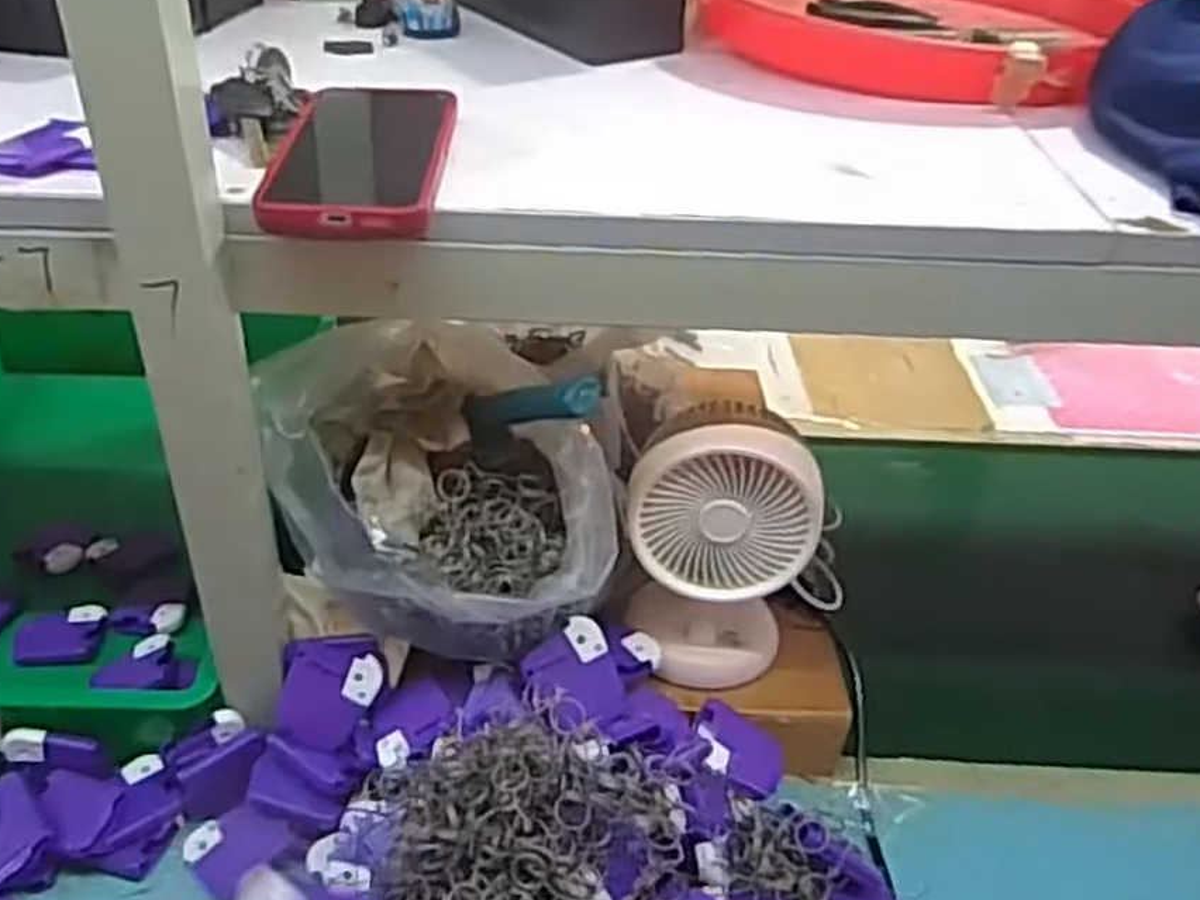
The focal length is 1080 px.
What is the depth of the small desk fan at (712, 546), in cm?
67.1
